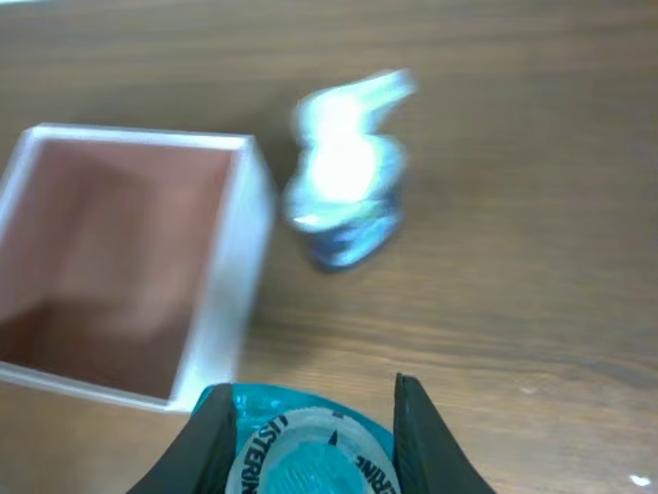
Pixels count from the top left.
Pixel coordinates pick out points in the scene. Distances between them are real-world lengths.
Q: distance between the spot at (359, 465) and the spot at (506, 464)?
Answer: about 28.3 cm
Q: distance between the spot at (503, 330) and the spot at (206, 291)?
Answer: about 22.0 cm
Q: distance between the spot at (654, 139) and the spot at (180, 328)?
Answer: about 42.5 cm
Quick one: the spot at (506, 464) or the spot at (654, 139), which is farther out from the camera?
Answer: the spot at (654, 139)
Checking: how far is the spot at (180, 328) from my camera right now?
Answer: about 37.0 cm
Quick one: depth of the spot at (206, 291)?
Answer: about 28.3 cm
